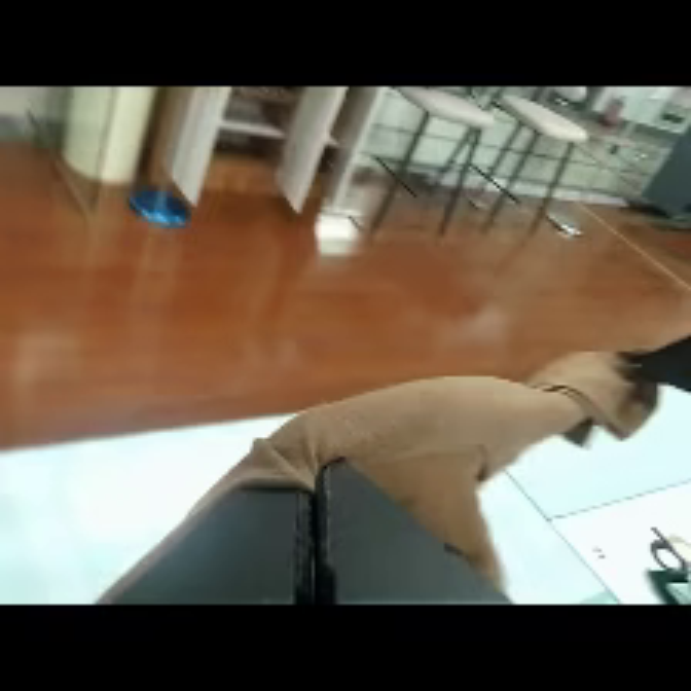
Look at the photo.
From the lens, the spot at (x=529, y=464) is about 1160 millimeters away.
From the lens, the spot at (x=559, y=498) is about 1121 millimeters away.
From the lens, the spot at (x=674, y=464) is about 1337 millimeters away.
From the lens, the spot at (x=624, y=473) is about 1250 millimeters away.
